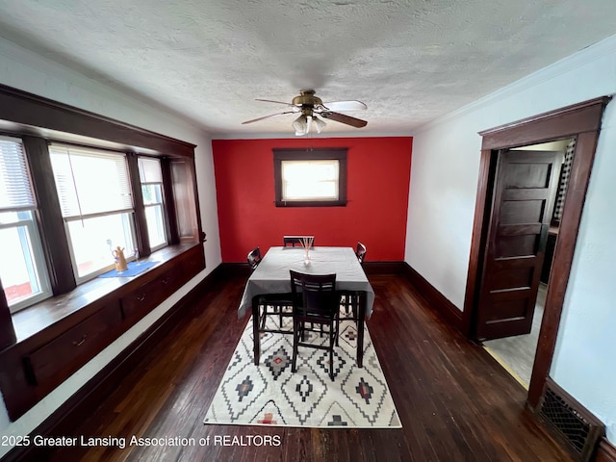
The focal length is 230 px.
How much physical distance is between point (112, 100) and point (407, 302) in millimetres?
4154

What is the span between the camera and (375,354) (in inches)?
95.2

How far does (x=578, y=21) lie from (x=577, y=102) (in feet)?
1.94

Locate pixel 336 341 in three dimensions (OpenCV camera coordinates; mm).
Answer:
(317, 1229, 2584)

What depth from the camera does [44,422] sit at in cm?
153

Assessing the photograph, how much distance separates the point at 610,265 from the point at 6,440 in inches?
143

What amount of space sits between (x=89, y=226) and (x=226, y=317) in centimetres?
179

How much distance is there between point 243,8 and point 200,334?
299cm

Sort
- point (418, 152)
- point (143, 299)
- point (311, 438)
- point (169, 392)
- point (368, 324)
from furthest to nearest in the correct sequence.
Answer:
point (418, 152), point (368, 324), point (143, 299), point (169, 392), point (311, 438)

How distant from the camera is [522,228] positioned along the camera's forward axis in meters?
2.37

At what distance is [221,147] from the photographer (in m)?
4.05

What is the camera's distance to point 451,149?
2936mm

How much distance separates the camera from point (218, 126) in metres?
3.43

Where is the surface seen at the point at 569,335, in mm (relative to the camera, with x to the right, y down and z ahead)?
(1791, 716, 1589)

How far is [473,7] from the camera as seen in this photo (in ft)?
3.50

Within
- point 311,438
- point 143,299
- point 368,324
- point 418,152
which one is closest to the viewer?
point 311,438

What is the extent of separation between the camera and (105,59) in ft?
4.99

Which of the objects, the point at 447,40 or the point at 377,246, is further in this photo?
the point at 377,246

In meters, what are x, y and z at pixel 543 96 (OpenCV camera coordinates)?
(1.78, -1.02, 1.75)

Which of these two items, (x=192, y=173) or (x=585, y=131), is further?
(x=192, y=173)

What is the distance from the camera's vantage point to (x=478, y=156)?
8.04 ft

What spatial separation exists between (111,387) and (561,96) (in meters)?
4.19

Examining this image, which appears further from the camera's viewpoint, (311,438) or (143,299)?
(143,299)
